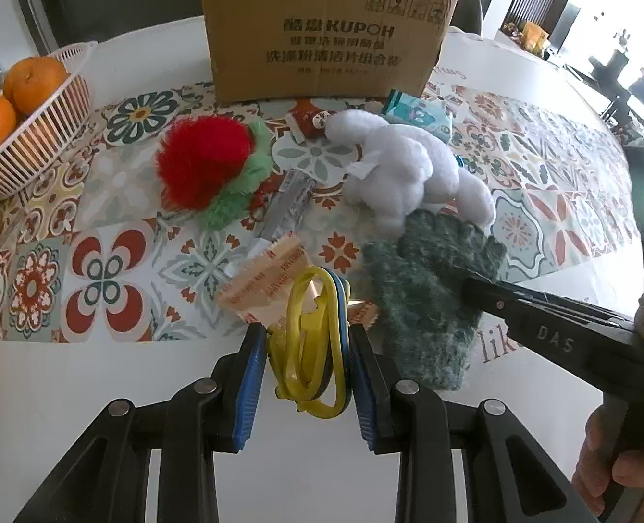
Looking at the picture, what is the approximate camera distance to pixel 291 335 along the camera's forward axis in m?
0.111

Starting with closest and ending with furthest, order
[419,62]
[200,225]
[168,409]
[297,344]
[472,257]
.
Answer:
[168,409], [297,344], [472,257], [200,225], [419,62]

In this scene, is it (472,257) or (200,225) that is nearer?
(472,257)

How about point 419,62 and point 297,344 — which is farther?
point 419,62

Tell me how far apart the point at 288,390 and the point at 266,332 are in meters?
0.026

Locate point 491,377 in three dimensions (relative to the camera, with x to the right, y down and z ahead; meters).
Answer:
(0.133, 0.090, 0.190)

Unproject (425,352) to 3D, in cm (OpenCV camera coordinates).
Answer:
(6.4, 5.6, 16.8)

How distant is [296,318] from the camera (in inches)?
4.41

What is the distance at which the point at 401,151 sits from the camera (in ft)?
0.598

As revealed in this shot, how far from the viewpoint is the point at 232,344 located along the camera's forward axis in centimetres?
18.2

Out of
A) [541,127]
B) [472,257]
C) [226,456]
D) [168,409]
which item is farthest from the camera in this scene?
[541,127]

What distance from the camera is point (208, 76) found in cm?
29.5

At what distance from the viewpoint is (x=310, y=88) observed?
0.268 metres

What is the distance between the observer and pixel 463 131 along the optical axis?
11.74 inches

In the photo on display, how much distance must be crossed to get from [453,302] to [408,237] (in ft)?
0.175

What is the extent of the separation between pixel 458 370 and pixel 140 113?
39.2 centimetres

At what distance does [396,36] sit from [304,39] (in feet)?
0.292

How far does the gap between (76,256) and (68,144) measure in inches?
6.63

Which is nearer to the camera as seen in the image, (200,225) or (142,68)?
(200,225)

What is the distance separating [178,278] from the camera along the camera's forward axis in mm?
194

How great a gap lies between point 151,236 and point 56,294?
0.346 feet

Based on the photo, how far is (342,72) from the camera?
255 millimetres

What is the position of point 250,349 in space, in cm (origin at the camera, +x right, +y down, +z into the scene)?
(-2.5, 3.1, 9.9)
